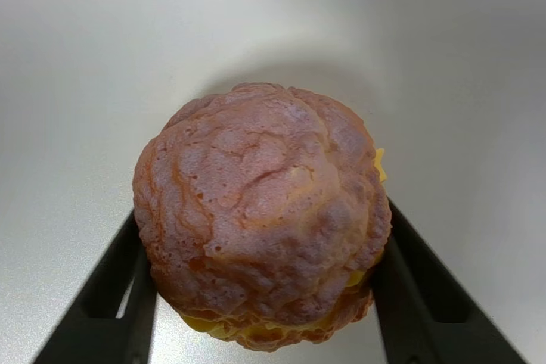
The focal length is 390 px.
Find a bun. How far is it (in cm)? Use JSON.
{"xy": [261, 200], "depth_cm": 8.1}
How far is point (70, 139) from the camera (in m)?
0.14
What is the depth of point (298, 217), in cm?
8.2
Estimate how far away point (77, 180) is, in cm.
13.7
